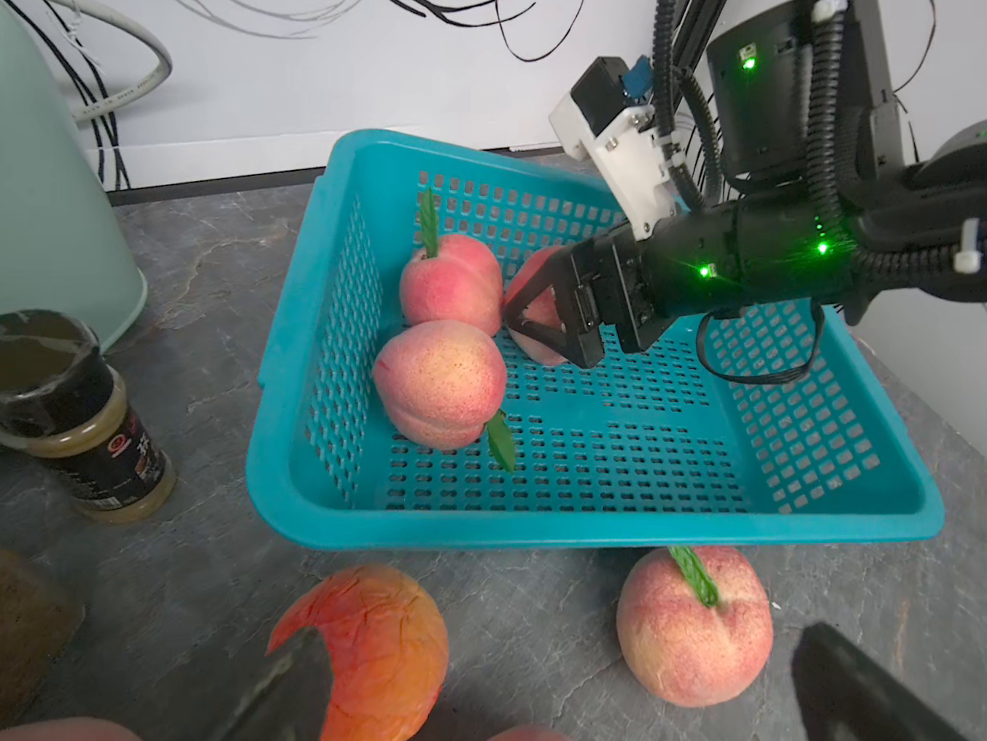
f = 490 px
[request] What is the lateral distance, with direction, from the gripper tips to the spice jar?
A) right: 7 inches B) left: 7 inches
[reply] B) left: 7 inches
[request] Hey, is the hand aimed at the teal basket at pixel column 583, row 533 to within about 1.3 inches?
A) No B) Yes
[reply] A) No
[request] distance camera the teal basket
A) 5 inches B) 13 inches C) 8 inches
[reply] C) 8 inches
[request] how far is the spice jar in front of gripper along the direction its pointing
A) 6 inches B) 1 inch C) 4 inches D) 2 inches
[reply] C) 4 inches
